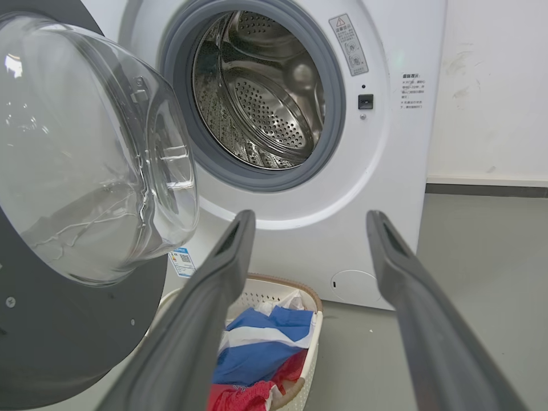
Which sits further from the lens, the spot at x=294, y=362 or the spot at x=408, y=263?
the spot at x=294, y=362
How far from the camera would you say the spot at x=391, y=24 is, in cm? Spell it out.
thirty-three centimetres
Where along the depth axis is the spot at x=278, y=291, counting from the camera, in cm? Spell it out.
fifty-eight centimetres
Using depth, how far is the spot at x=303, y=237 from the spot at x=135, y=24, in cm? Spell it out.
forty-eight centimetres
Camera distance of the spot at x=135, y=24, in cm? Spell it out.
forty-eight centimetres
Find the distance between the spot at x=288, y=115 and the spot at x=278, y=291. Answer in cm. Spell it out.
fifty-two centimetres
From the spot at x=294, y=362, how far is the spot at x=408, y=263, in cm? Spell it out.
fifty-one centimetres
